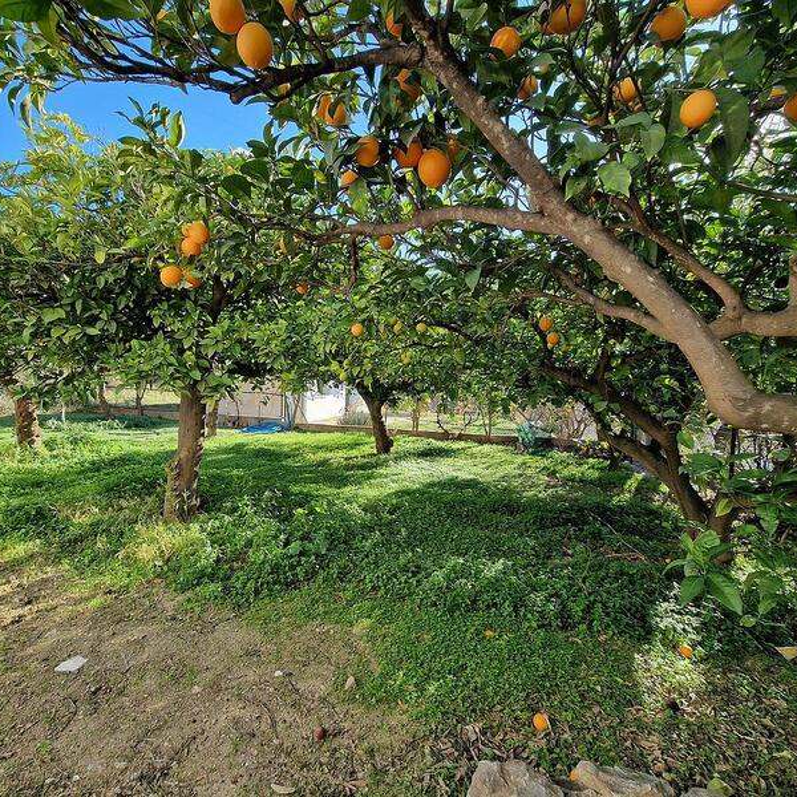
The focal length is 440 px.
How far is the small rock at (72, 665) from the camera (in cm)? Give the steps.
Opposite edges: (55, 671), (86, 659)
Actual span: about 18.0 cm
Span in pixels = sqrt((86 - 55)^2 + (671 - 659)^2) = 33 px
Depth = focal length * actual span / span in pixels = 440 * 18.0 / 33 = 240.0 cm
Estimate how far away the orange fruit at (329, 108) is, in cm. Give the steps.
Opposite edges: (330, 94), (331, 126)
Actual span: about 9.5 cm
Span in pixels = sqrt((331 - 330)^2 + (126 - 94)^2) = 32 px
Depth = focal length * actual span / span in pixels = 440 * 9.5 / 32 = 130.6 cm
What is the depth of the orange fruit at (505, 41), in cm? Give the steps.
Opposite edges: (490, 41), (521, 41)
Actual span: about 7.5 cm
Span in pixels = 521 - 490 = 31 px
Depth = focal length * actual span / span in pixels = 440 * 7.5 / 31 = 106.5 cm
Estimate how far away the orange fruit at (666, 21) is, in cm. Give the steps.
Opposite edges: (650, 24), (687, 24)
Actual span: about 8.4 cm
Span in pixels = 687 - 650 = 37 px
Depth = focal length * actual span / span in pixels = 440 * 8.4 / 37 = 99.9 cm
